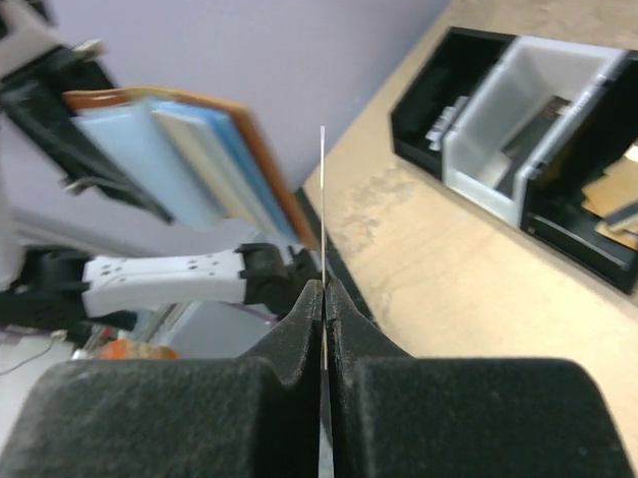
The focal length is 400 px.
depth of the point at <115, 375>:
34 mm.
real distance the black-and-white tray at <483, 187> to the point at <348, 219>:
266 mm.
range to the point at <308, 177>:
814 mm.
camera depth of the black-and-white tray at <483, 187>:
452 mm.
